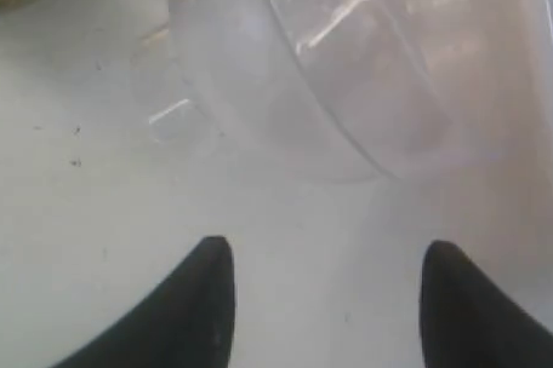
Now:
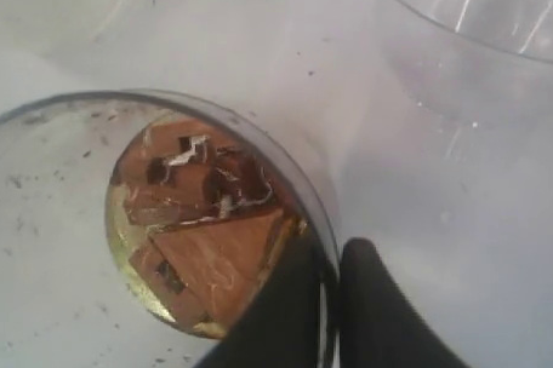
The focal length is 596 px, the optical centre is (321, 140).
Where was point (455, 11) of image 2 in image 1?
out of view
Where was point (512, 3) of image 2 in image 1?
out of view
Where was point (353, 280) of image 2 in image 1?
on the gripper
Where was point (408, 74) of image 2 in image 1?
out of view
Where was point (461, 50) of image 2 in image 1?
out of view
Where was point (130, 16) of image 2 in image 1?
out of view
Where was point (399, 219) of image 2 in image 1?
out of view
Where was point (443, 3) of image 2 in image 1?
out of view
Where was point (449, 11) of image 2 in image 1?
out of view
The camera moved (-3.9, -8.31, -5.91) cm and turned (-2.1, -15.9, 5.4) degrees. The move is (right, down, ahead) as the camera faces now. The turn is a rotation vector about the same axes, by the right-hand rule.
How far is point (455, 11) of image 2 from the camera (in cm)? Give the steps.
In image 1: out of view, so can't triangulate
Estimated depth ≈ 23.8 cm
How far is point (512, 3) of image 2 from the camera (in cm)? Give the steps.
In image 1: out of view, so can't triangulate
Estimated depth ≈ 23.3 cm
